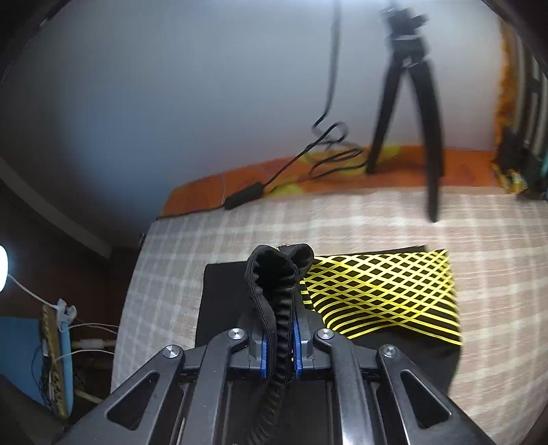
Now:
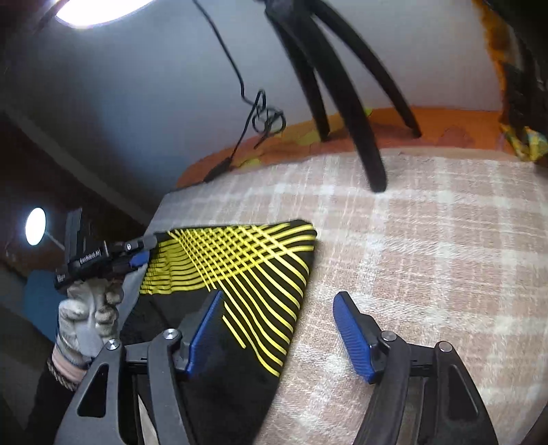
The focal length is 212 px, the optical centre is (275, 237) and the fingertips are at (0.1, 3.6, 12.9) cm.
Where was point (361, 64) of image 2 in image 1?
[414, 109]
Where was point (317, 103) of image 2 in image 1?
[378, 140]
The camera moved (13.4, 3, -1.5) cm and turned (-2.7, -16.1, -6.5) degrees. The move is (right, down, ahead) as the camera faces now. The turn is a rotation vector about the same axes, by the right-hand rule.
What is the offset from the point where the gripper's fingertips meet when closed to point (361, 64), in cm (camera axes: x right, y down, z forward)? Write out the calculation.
In image 1: (414, 109)
Lens distortion: too large to triangulate
Depth ≈ 14.5 cm
Right of the camera ≈ 8.5 cm
Down from the camera ≈ -17.3 cm
Offset = (right, down, depth) − fingertips = (8.5, -17.3, 14.5) − (0.1, 3.6, 12.9) = (8.4, -20.9, 1.6) cm
Between the fingers? no
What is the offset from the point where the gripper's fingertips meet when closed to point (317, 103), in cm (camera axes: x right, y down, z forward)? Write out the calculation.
In image 1: (378, 140)
Lens distortion: too large to triangulate
Depth ≈ 16.9 cm
Right of the camera ≈ 4.0 cm
Down from the camera ≈ -12.7 cm
Offset = (right, down, depth) − fingertips = (4.0, -12.7, 16.9) − (0.1, 3.6, 12.9) = (3.9, -16.3, 4.0) cm
Between the fingers? no
